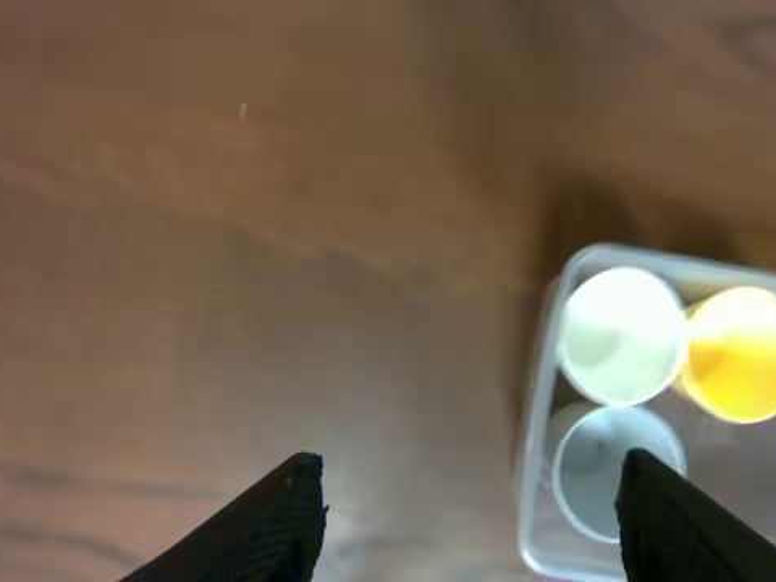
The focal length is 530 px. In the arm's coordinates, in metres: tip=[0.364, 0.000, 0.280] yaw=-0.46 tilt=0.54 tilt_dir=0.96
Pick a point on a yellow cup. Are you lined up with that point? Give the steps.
Yellow cup: at (741, 379)
Where the gripper would land: (421, 367)
Offset right in the picture ~ 0.204 m
Offset up in the picture ~ -0.003 m
Picture right, in the arm's axes = (cos(yaw), sin(yaw)) = (cos(-0.46), sin(-0.46)) = (0.896, -0.444)
Picture up, in the arm's axes = (-sin(yaw), cos(yaw)) = (0.444, 0.896)
Move = offset right * picture right + offset up * picture up = 0.204 * (0.896, -0.444) + (-0.003) * (0.444, 0.896) = (0.181, -0.093) m
New position = tip + move = (0.364, 0.000) + (0.181, -0.093) = (0.545, -0.093) m
Distance to move = sqrt(0.181**2 + (-0.093)**2) = 0.203 m
Lined up (within 0.02 m)? 0.203 >= 0.02, so no
